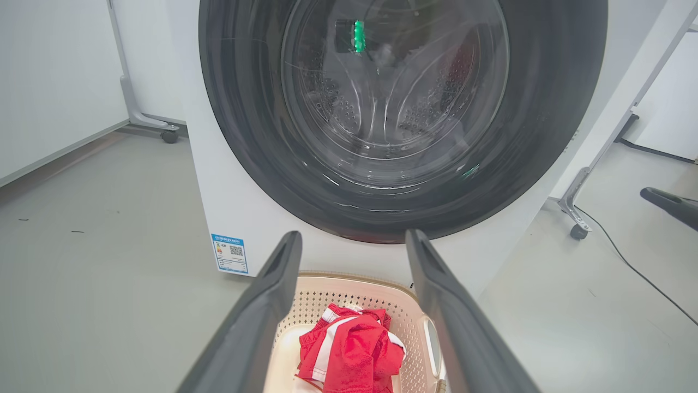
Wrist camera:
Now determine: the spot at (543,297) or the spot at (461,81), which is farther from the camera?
The spot at (543,297)
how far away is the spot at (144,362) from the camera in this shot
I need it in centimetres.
40.2 cm
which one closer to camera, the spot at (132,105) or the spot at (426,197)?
The spot at (426,197)
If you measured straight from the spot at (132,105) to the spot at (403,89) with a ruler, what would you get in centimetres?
104.6 cm
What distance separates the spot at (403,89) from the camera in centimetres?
40.2 cm
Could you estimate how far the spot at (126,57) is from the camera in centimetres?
86.1 cm
